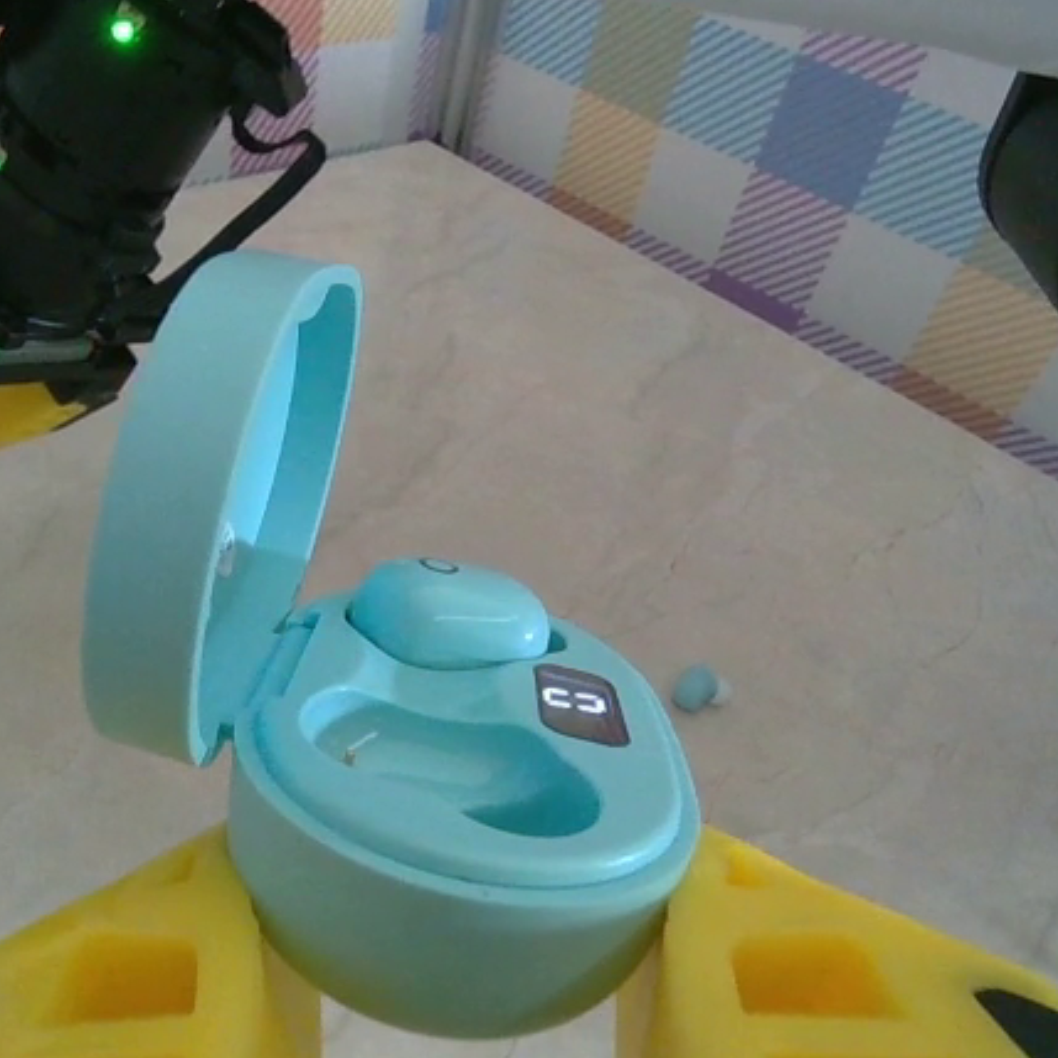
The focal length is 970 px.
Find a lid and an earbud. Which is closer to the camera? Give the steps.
Lid: pixel (223, 459), depth ≈ 6.6 cm
Earbud: pixel (432, 612), depth ≈ 9.6 cm
Depths: 6.6 < 9.6
Closer to the camera: lid
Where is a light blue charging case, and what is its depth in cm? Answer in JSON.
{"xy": [464, 842], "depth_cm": 6.6}
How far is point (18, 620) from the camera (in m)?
0.385
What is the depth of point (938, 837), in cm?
39.5
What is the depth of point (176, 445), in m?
0.066
